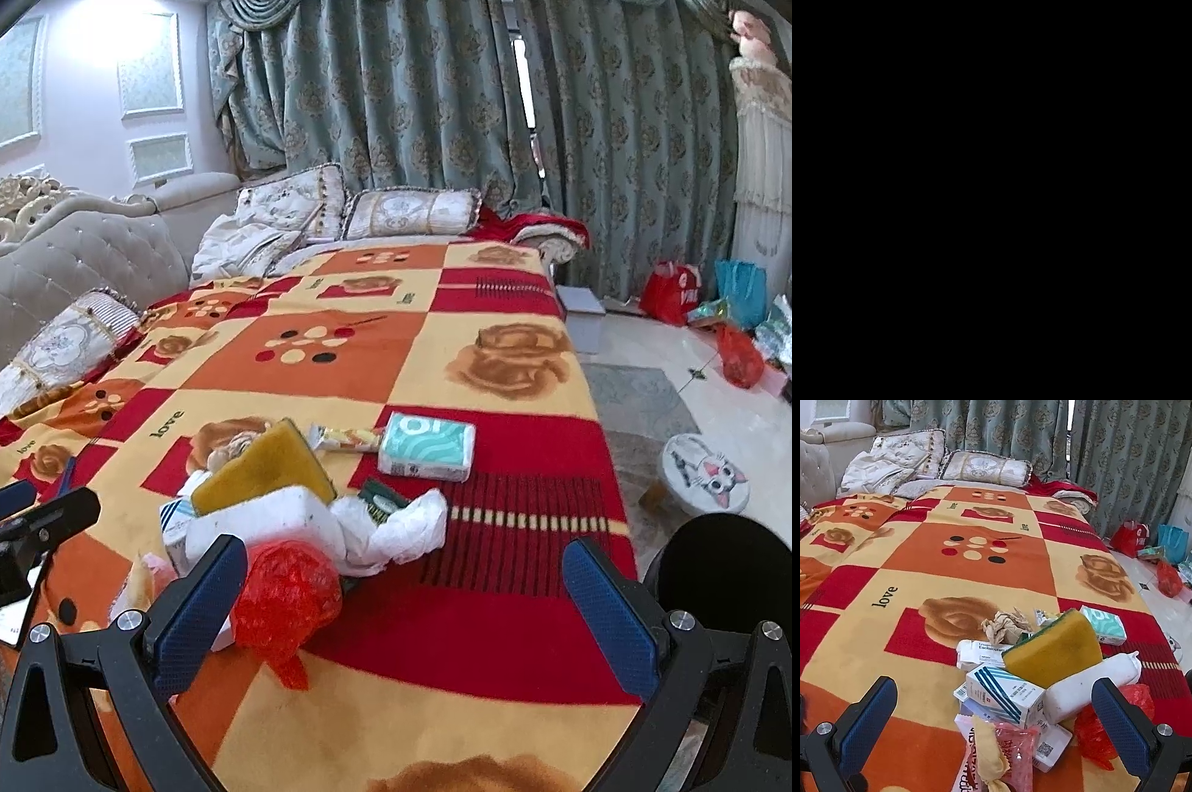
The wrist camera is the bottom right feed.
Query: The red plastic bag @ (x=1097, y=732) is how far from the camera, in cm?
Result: 17.0 cm
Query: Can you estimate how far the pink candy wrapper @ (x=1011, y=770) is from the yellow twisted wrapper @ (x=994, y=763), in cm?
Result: 2.9 cm
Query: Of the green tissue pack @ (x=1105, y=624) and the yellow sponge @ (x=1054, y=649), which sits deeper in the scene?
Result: the green tissue pack
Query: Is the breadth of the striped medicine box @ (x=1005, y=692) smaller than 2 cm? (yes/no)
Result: no
